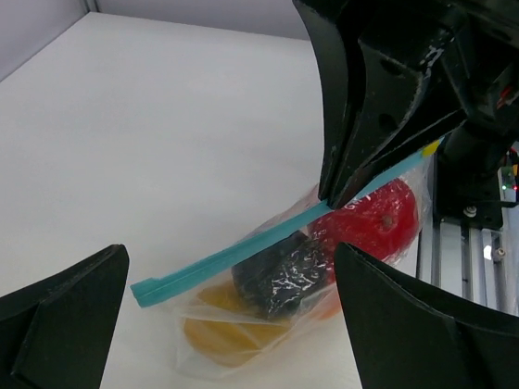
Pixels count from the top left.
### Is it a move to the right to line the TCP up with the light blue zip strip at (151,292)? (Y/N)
N

